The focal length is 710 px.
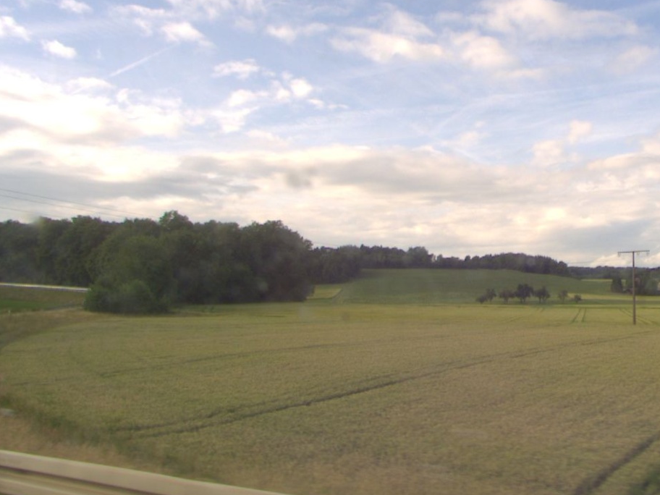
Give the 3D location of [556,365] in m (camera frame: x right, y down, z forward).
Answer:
(17.65, 8.75, 53.13)

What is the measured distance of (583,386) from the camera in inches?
1673

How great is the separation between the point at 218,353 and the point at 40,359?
1435 cm

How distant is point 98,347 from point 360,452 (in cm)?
5004

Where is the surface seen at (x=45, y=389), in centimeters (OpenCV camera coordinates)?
(-1710, 854, 4742)

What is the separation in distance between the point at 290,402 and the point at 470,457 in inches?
607

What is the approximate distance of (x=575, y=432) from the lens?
29637mm

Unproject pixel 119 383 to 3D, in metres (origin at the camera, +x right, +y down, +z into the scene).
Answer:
(-13.39, 8.66, 49.34)

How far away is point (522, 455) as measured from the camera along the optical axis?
2554 centimetres

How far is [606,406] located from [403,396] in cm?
1145

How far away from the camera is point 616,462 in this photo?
2458 cm

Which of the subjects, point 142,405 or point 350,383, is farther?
point 350,383

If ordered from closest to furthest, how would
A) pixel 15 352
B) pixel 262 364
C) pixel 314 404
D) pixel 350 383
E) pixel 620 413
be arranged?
pixel 620 413, pixel 314 404, pixel 350 383, pixel 262 364, pixel 15 352

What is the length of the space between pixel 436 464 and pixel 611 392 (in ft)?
61.1

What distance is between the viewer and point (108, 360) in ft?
207

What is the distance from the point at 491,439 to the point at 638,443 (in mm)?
6180

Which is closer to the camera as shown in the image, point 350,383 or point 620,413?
point 620,413

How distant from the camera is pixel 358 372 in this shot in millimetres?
49944

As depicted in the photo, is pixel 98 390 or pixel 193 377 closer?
pixel 98 390

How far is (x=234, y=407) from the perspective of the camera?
38460 millimetres

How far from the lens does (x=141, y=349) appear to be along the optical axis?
232 ft

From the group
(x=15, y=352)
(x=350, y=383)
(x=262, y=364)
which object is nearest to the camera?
(x=350, y=383)

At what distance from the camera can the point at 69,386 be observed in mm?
49719
